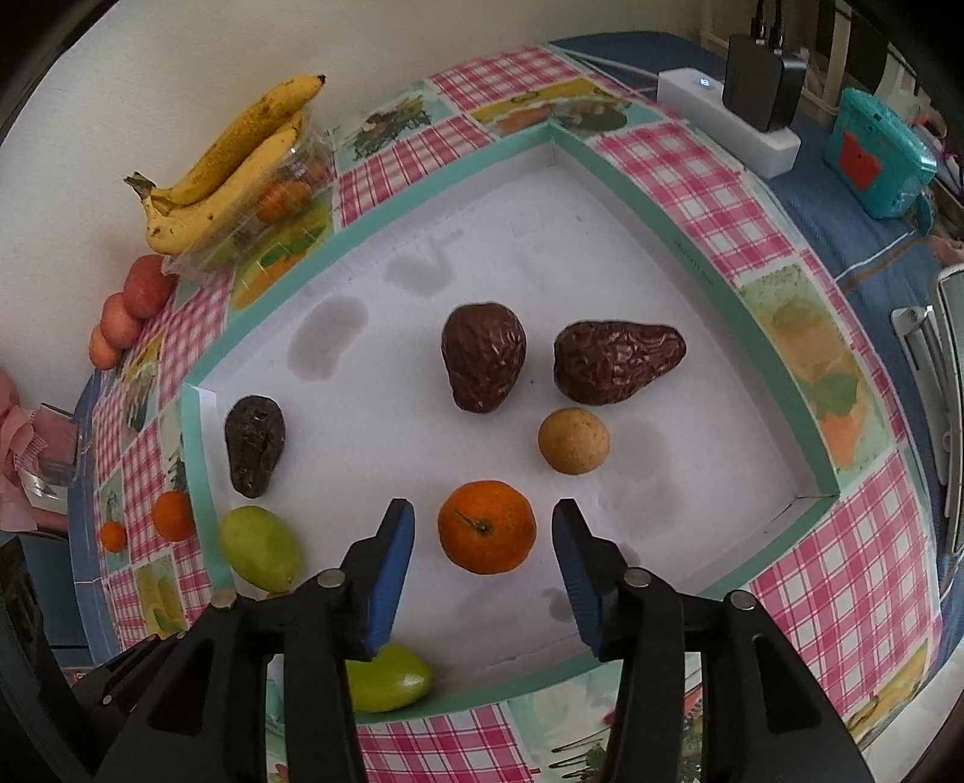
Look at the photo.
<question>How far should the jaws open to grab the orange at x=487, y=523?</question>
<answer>3.5 centimetres.</answer>
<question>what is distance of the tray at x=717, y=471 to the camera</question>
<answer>13.2 centimetres.</answer>
